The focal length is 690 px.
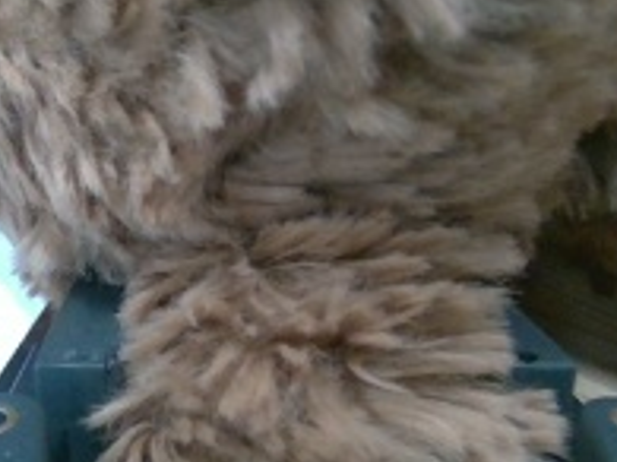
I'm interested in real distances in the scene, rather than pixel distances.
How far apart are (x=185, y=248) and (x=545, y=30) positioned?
44 mm

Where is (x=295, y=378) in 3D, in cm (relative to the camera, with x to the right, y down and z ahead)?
(-0.1, 1.5, 7.2)

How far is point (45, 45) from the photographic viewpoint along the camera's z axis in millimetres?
74

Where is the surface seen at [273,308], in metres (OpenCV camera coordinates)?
(-0.004, 0.008, 0.075)

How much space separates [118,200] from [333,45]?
0.094 ft

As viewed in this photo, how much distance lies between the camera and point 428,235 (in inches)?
3.16

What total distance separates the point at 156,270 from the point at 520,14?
0.153 feet

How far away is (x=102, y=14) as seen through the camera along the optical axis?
71 mm

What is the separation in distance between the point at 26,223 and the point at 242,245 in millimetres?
28

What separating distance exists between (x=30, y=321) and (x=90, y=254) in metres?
0.015

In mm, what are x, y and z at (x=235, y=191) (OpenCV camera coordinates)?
(-8, -4, 77)

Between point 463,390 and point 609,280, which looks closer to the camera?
point 463,390

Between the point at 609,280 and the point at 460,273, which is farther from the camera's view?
the point at 609,280

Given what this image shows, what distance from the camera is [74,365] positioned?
72 mm

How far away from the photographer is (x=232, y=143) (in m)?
0.074

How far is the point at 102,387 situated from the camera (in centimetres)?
7.2

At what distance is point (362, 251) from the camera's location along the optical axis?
7.9 centimetres

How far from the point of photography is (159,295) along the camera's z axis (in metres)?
0.077

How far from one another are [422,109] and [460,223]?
0.58 inches

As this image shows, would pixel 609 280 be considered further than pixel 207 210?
Yes

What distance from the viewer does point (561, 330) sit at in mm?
128
